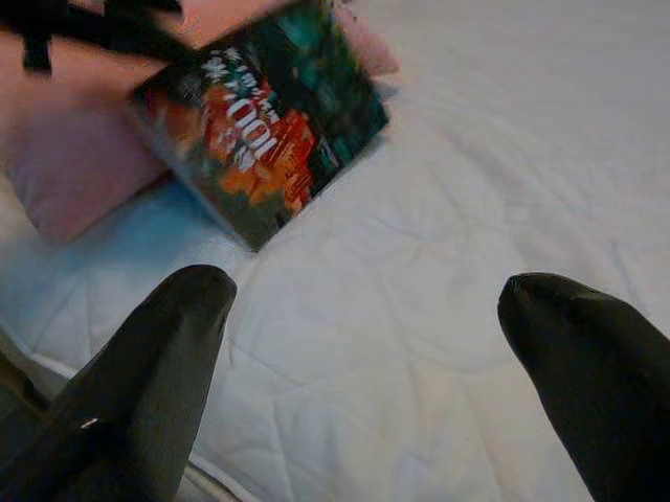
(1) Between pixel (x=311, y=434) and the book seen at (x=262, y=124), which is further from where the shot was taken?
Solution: The book seen at (x=262, y=124) lies farther out.
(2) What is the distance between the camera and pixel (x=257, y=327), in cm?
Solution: The depth is 27.8 centimeters.
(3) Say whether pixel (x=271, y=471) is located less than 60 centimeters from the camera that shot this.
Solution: yes
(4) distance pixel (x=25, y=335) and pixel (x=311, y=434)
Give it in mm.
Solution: Best guess: 221 millimeters.
